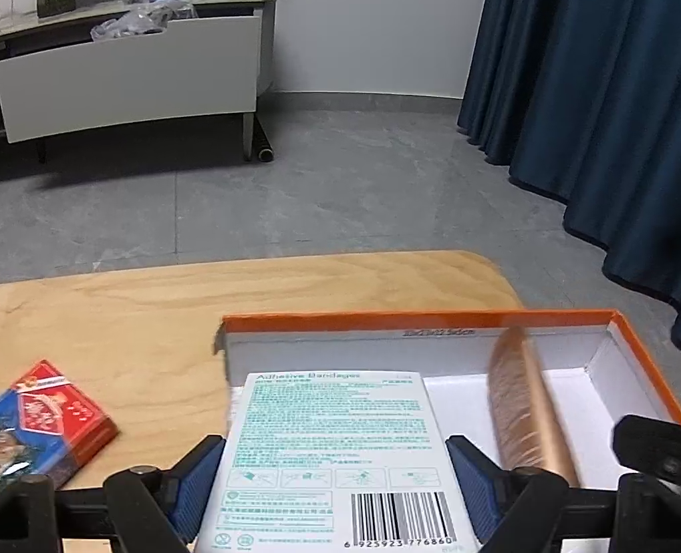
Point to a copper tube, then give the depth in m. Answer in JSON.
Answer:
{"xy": [522, 411], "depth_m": 0.213}

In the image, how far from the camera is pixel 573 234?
1.192 meters

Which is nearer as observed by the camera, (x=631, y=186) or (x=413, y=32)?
(x=631, y=186)

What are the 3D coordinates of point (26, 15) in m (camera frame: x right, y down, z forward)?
(-0.824, -0.729, 0.995)

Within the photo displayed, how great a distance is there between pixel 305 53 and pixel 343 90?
0.614 ft

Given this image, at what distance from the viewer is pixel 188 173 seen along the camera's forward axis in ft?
3.941

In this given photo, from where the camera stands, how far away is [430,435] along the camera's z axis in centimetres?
13.8

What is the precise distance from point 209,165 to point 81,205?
0.343 m

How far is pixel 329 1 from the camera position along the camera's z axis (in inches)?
53.37

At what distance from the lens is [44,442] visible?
19.2cm

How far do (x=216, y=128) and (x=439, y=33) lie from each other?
0.778 m

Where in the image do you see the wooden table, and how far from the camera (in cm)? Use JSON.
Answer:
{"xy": [125, 310], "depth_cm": 28.9}

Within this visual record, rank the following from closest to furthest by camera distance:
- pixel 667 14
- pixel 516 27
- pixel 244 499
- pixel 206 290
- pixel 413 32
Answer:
pixel 244 499, pixel 206 290, pixel 667 14, pixel 516 27, pixel 413 32

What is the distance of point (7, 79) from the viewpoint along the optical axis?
32.82 inches

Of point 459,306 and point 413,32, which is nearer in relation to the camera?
point 459,306

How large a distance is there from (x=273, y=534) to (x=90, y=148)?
143.6cm

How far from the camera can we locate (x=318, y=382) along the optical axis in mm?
169

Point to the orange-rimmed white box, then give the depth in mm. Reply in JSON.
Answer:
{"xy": [647, 367], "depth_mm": 225}

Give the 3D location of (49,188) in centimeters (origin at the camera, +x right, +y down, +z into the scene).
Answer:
(-74.6, -24.7, 111.4)

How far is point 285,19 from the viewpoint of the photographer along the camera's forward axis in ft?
4.503
